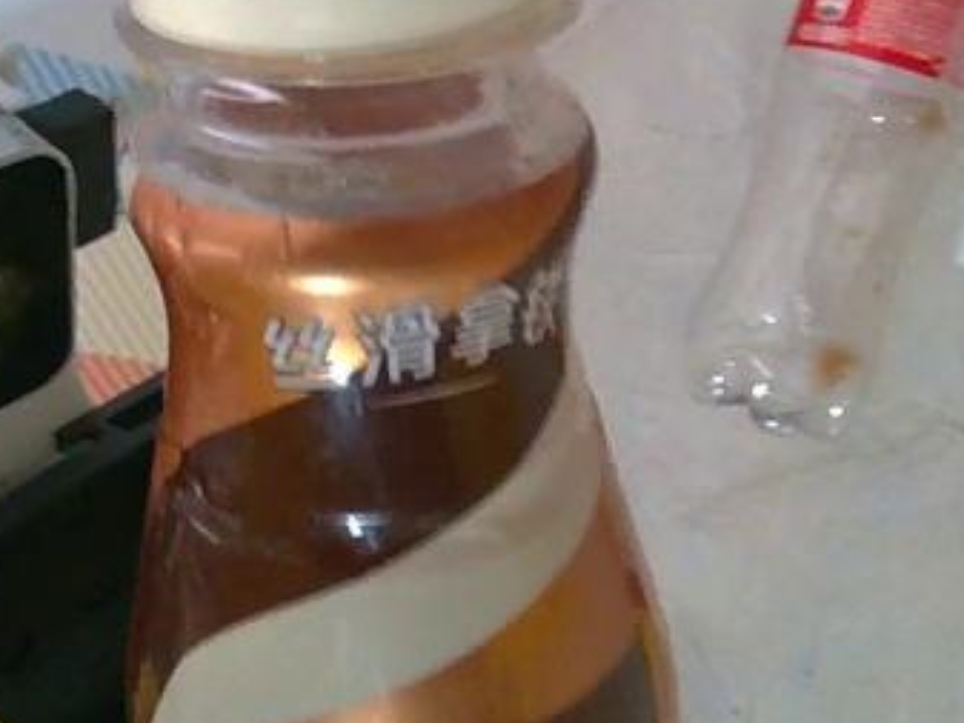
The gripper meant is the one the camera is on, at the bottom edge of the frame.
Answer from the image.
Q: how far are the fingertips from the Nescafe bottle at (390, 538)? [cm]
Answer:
Looks like 1.7 cm.
